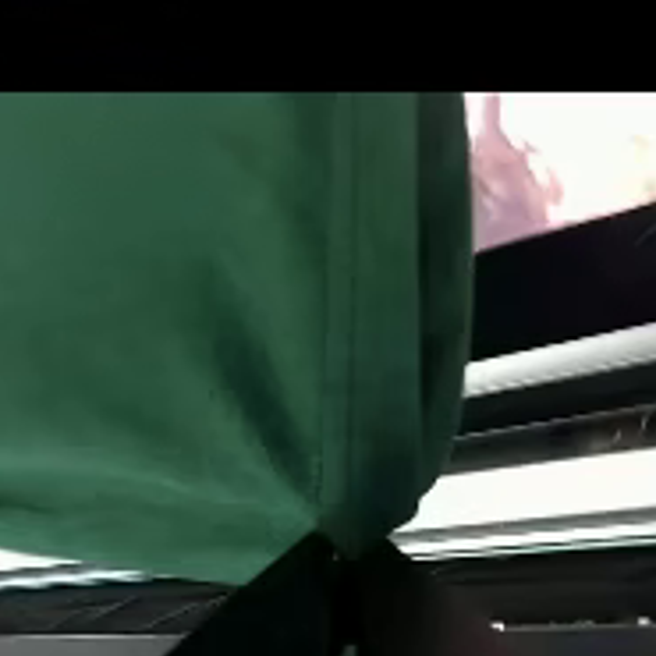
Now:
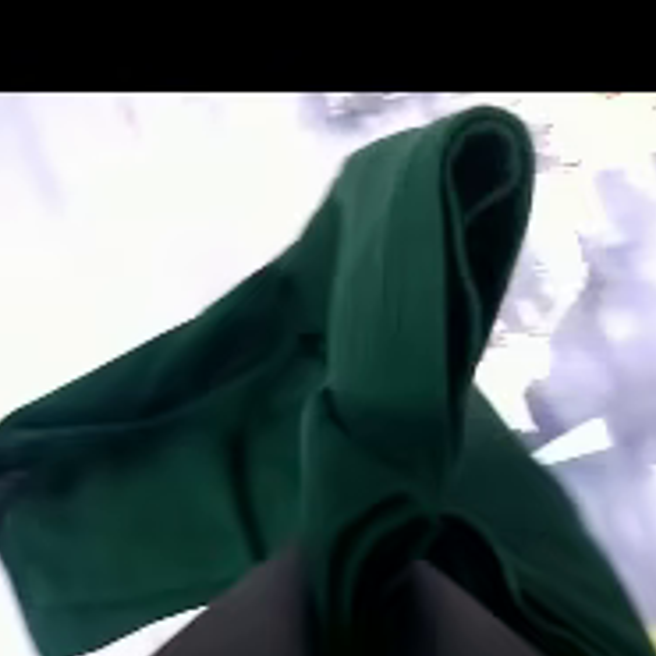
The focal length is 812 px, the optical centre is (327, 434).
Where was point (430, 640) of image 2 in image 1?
on the gripper
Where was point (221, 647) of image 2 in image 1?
on the gripper
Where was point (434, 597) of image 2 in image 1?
on the gripper
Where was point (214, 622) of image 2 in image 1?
on the gripper
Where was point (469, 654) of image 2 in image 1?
on the gripper
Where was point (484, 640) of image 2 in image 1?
on the gripper
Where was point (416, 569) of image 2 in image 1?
on the gripper
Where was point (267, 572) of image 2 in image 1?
on the gripper
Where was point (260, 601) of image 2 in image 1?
on the gripper
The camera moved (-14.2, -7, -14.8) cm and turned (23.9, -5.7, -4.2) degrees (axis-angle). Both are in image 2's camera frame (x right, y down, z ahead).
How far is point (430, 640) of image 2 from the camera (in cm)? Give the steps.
In image 1: it moves with the camera, so can't triangulate
Estimated depth ≈ 10.9 cm
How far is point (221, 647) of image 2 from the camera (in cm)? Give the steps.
In image 1: it moves with the camera, so can't triangulate
Estimated depth ≈ 10.8 cm
